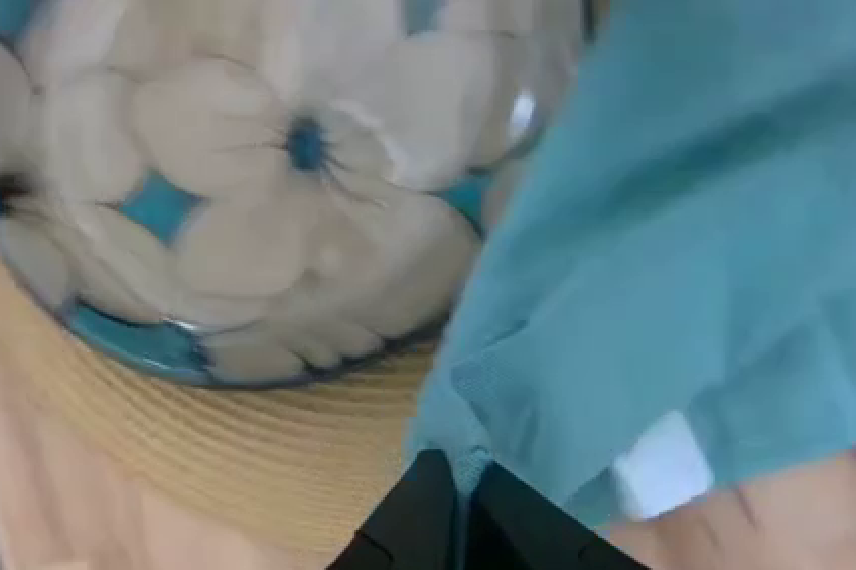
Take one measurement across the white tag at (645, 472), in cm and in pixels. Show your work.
Real size ≈ 2.9 cm
Opposite edges: (616, 486), (700, 447)
Apparent size = √((700 − 616)² + (486 − 447)²) = 93 px
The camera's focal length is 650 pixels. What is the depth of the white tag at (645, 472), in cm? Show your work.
Depth = focal length × real size / apparent size = 650 × 2.9 / 93 = 20.3 cm
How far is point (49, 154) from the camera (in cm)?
22.5
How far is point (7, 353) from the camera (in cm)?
24.6
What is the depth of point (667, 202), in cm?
18.2
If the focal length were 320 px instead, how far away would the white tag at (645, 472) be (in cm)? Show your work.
Depth = focal length × real size / apparent size = 320 × 2.9 / 93 = 10.0 cm
